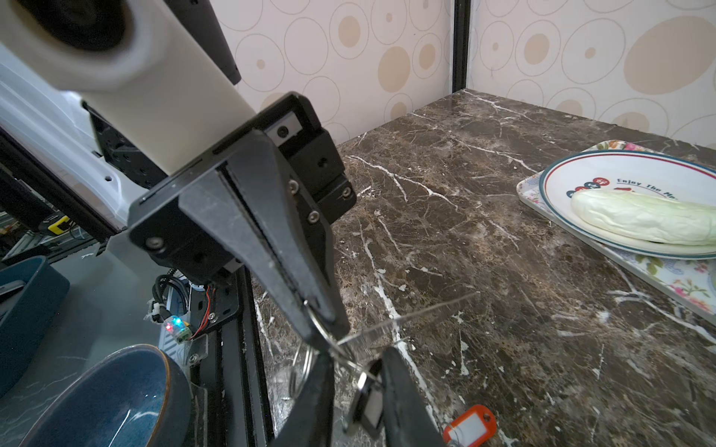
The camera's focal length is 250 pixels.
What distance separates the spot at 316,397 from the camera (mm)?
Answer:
66
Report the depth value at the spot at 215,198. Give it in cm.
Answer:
10.2
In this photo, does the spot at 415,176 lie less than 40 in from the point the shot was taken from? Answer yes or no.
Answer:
Yes
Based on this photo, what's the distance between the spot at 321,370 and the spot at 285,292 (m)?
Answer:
0.025
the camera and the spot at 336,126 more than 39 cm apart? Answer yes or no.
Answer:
Yes
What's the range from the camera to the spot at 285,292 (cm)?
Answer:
8.4
